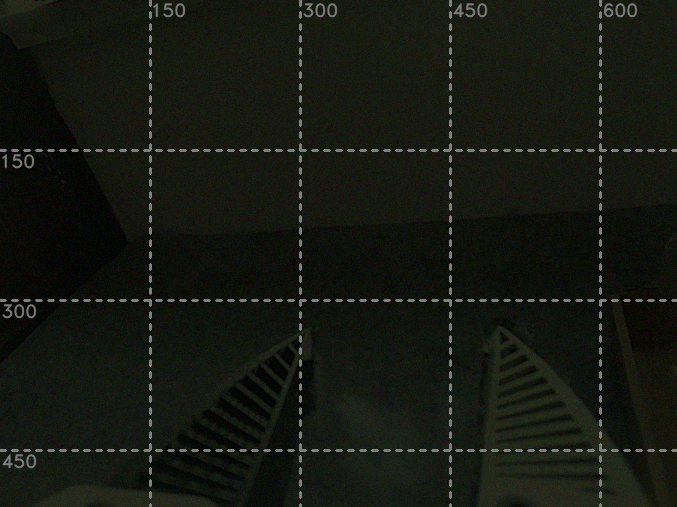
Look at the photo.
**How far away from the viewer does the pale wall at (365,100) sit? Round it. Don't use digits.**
Forty-seven centimetres.

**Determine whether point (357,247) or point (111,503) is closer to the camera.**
Point (111,503).

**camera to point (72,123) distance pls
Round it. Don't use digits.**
Fifty-seven centimetres.

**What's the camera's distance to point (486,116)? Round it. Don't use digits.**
Forty-five centimetres.

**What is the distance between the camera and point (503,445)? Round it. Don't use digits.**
Nine centimetres.

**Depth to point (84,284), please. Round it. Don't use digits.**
Fifty-eight centimetres.

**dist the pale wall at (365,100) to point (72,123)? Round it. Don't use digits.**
Thirty-three centimetres.

